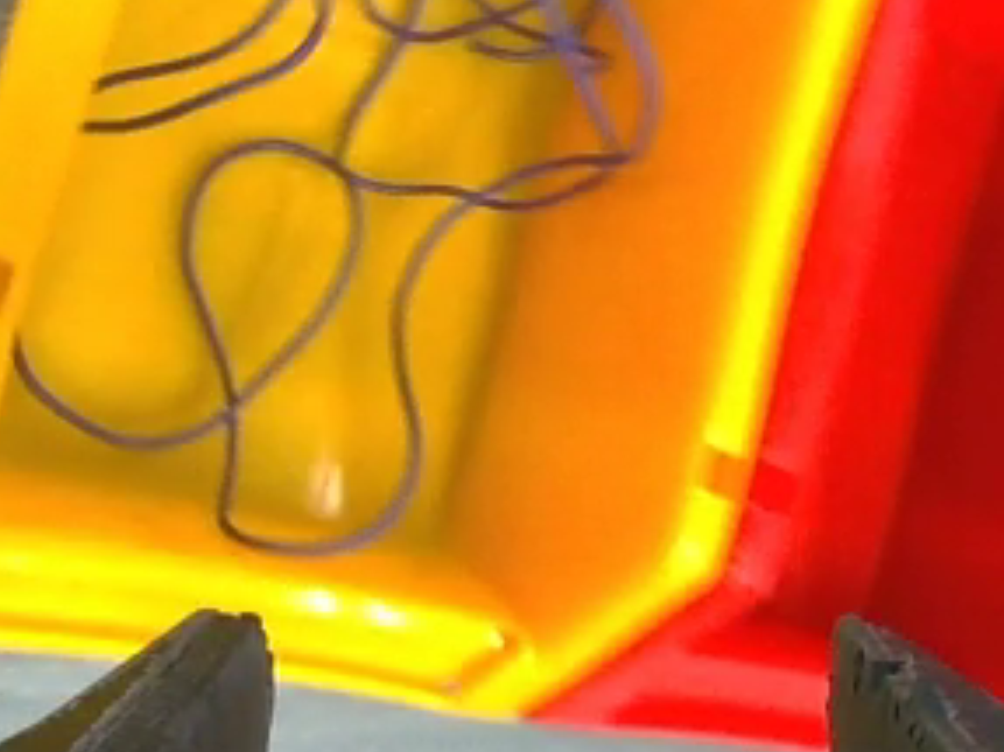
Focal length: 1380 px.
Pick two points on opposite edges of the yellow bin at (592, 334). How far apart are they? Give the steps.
Actual span ≈ 11.8 cm
Edges: (5, 51), (796, 250)
Span in the image = √((796 − 5)² + (250 − 51)²) = 816 px
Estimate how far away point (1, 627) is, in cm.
20.7
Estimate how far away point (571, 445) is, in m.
0.247
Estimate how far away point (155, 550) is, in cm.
21.2
